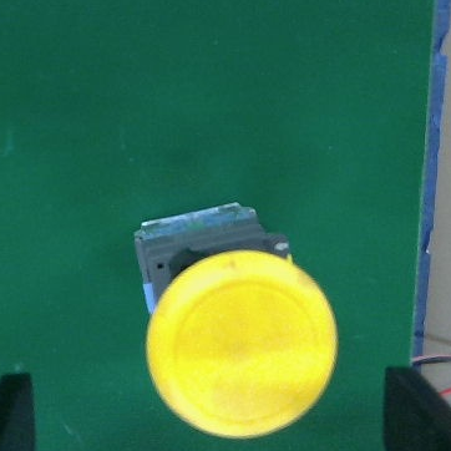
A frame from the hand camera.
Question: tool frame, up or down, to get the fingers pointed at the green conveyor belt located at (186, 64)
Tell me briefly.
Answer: Move up.

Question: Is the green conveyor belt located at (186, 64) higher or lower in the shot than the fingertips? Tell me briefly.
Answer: The green conveyor belt located at (186, 64) is higher in the shot.

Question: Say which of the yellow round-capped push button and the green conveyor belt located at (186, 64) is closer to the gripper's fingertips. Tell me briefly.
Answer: I'd say the yellow round-capped push button.

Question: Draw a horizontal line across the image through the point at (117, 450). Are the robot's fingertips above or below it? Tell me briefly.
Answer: The robot's fingertips appear above the point at (117, 450) in the image.

